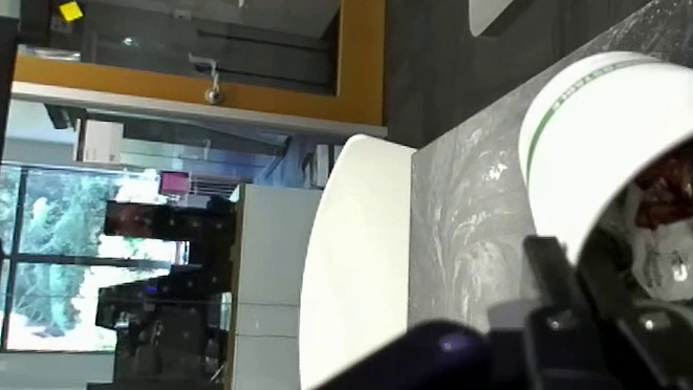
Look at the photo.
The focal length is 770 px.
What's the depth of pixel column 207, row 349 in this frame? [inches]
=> 149.5 in.
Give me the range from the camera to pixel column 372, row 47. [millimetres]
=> 3849 mm.
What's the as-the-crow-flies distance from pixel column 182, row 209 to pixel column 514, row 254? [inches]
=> 140.0 in.
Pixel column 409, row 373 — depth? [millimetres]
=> 111 mm.
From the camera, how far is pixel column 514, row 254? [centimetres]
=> 50.9 cm.
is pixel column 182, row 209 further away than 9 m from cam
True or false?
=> False.
